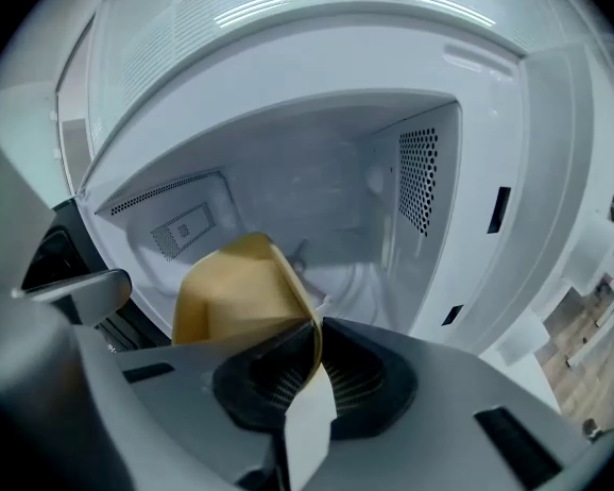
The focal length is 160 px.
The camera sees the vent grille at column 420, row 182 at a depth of 73 millimetres.
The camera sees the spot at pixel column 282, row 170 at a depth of 302 millimetres.
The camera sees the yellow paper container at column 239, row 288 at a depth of 163 millimetres.
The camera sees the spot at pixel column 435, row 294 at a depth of 77 millimetres.
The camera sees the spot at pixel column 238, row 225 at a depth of 364 millimetres.
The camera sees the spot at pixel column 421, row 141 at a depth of 62 millimetres.
